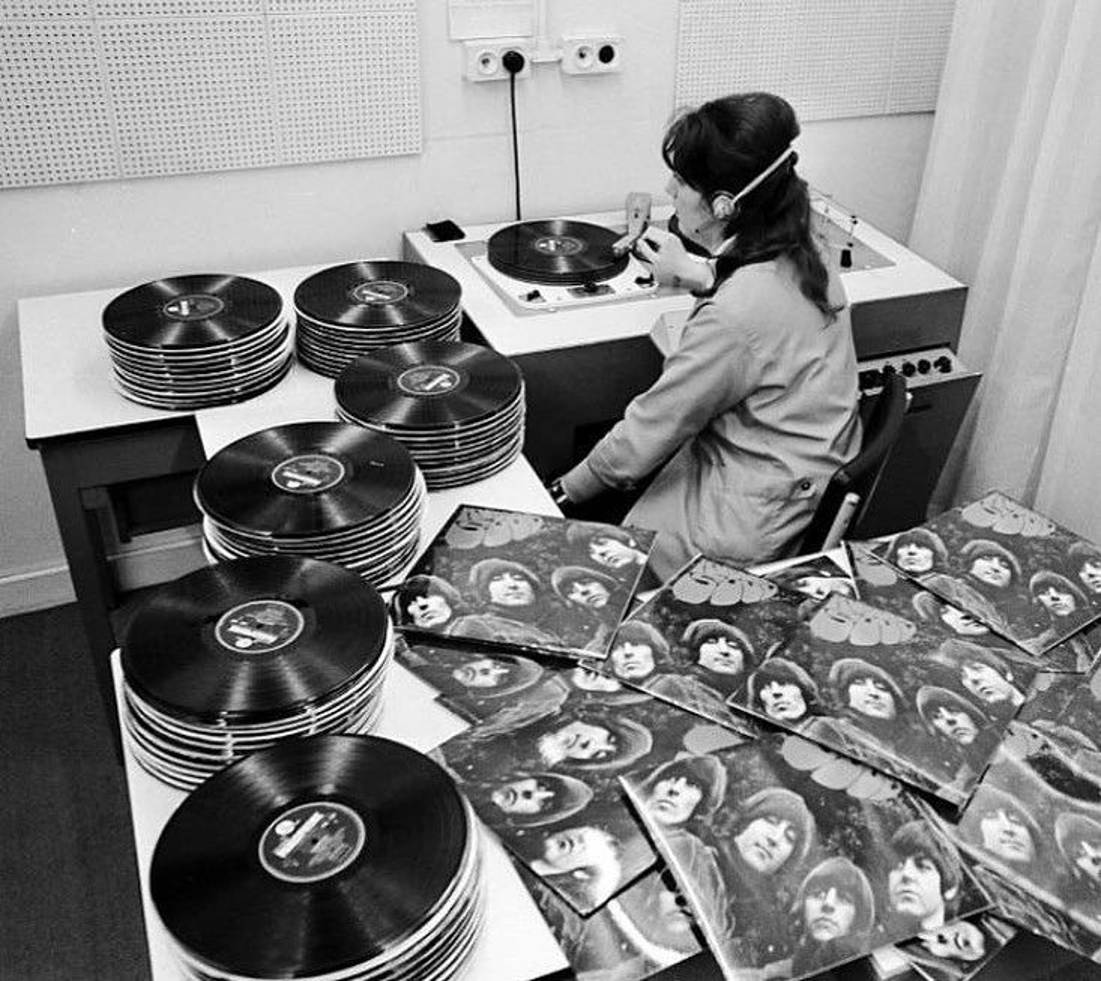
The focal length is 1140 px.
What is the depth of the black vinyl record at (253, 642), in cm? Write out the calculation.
Opposite edges: (121, 662), (388, 619)
Real size: about 34.3 cm
Size in pixels = sqrt((388 - 121)^2 + (662 - 619)^2) = 270 px
Distance = focal length * real size / size in pixels = 1140 * 34.3 / 270 = 144.8 cm
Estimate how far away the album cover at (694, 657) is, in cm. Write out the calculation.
Opposite edges: (606, 658), (767, 726)
Real size: about 25.4 cm
Size in pixels = sqrt((767 - 606)^2 + (726 - 658)^2) = 175 px
Distance = focal length * real size / size in pixels = 1140 * 25.4 / 175 = 165.5 cm
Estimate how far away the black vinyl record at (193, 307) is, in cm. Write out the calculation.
Opposite edges: (101, 319), (284, 305)
Real size: about 36.2 cm
Size in pixels = sqrt((284 - 101)^2 + (319 - 305)^2) = 184 px
Distance = focal length * real size / size in pixels = 1140 * 36.2 / 184 = 224.3 cm
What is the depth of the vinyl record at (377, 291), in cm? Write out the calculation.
Opposite edges: (293, 296), (462, 296)
Real size: about 35.0 cm
Size in pixels = 462 - 293 = 169 px
Distance = focal length * real size / size in pixels = 1140 * 35.0 / 169 = 236.1 cm
